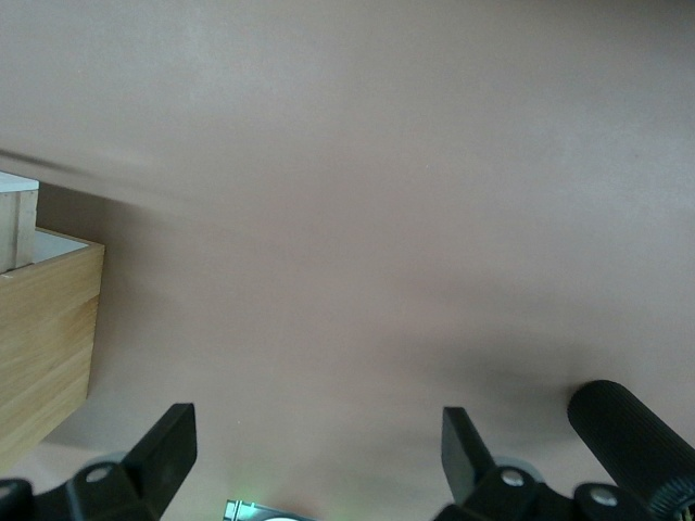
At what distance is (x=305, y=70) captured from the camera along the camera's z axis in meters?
0.509

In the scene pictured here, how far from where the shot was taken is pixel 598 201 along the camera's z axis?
533mm

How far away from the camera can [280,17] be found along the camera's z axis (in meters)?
0.497

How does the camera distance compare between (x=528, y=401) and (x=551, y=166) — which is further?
(x=528, y=401)

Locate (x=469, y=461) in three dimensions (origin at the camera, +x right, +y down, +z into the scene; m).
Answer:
(0.033, 0.054, 0.114)

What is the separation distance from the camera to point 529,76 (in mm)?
500

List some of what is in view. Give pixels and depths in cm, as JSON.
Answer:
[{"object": "casing", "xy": [45, 347], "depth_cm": 50.8}]

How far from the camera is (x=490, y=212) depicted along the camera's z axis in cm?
54.3

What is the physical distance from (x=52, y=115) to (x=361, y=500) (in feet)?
2.325

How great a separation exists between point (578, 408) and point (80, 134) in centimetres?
76.2

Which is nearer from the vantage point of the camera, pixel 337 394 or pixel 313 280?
pixel 313 280

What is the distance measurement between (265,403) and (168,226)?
0.961 ft

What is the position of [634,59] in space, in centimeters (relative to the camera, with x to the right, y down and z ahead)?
(33.6, -24.0, 49.1)

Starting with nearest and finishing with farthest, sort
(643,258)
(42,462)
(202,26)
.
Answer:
(202,26) → (643,258) → (42,462)

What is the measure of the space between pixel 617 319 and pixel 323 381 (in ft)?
1.377

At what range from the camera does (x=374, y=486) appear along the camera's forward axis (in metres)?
0.658

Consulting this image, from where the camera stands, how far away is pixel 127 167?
54.9 cm

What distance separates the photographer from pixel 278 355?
0.609 m
